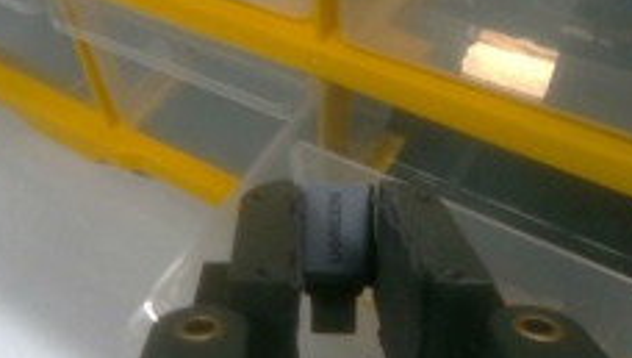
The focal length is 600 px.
**How far is the surface at (42, 342) from me, looking through this camera?**
roughly 24.7 centimetres

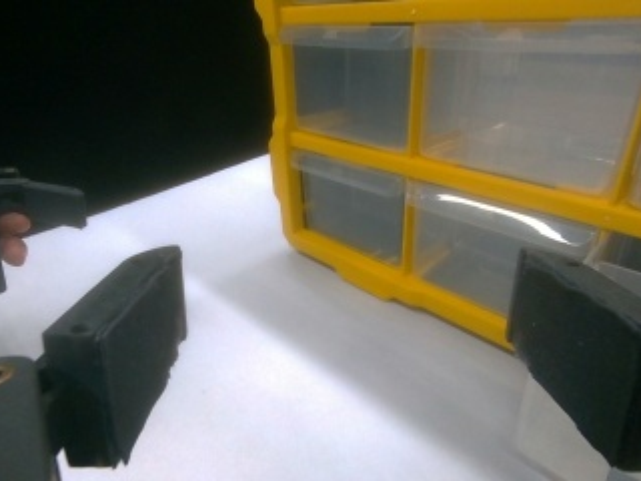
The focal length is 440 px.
**How far is the surface at (583, 67) from me, looking through this camera?**
roughly 21.3 centimetres

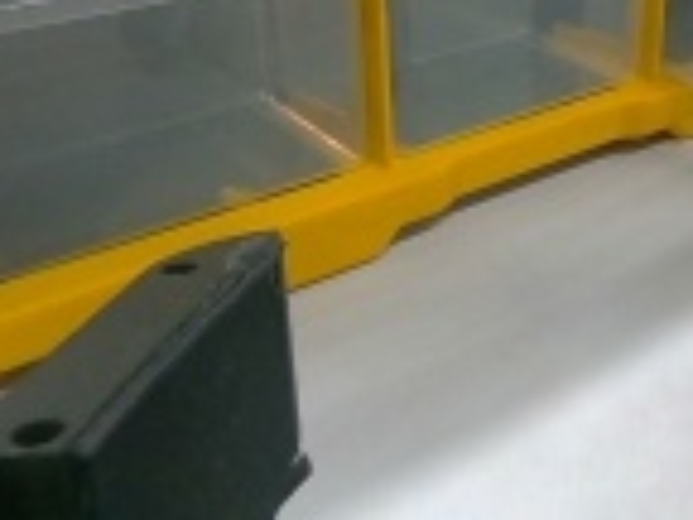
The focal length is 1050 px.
**How far is the surface at (608, 243) from me, looking through this camera?**
roughly 33.4 centimetres

